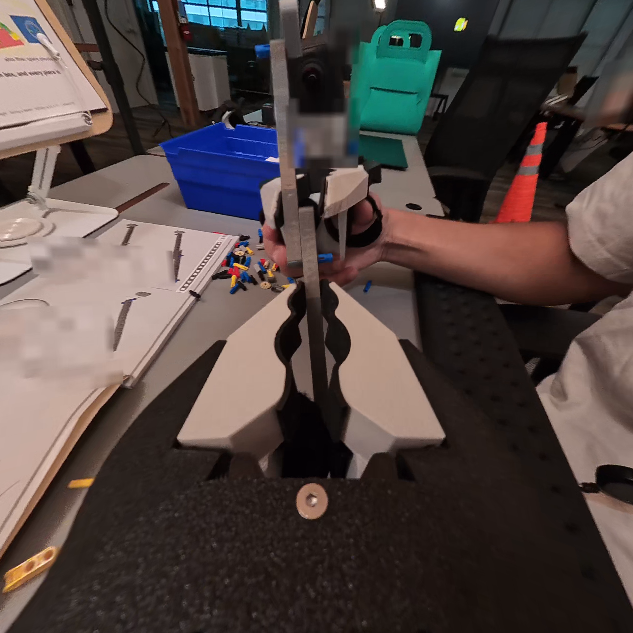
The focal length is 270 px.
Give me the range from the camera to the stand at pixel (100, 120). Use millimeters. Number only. 382
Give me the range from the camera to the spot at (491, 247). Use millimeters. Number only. 308
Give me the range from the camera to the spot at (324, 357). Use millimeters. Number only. 145
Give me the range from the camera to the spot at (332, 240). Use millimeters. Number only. 213
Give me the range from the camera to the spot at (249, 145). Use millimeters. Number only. 569
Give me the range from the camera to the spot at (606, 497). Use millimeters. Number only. 197
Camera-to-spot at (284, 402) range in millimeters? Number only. 73
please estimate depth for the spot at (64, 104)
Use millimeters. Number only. 336
